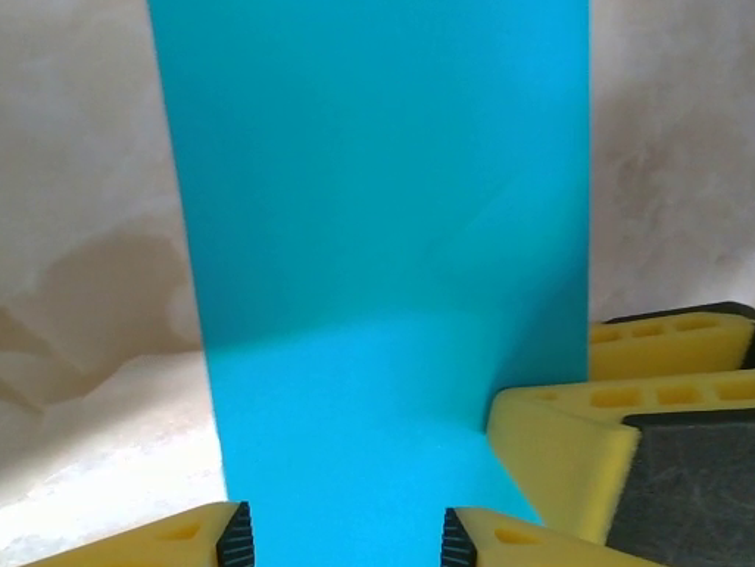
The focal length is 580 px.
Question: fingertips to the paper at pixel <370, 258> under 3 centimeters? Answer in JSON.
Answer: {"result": false}

